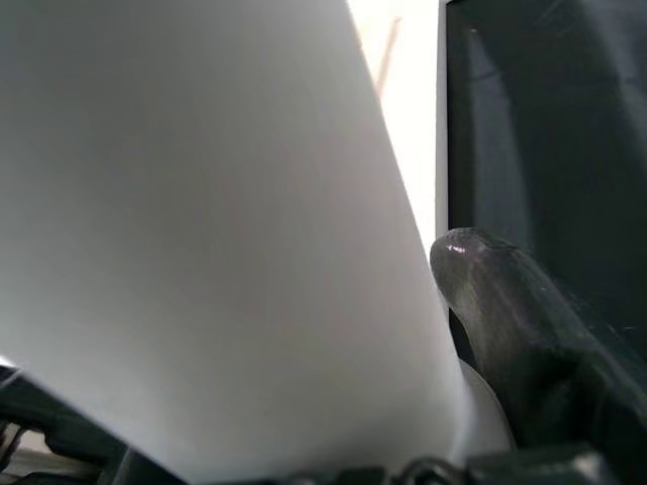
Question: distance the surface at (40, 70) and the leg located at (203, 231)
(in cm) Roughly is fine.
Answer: About 2 centimetres, straight-line.

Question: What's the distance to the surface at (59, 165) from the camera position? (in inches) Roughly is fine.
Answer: About 2 inches.

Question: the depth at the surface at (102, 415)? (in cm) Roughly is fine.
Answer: 6 centimetres.

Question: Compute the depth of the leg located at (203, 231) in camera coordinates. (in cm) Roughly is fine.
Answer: Close to 5 centimetres.

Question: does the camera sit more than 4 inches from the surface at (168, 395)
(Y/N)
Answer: N

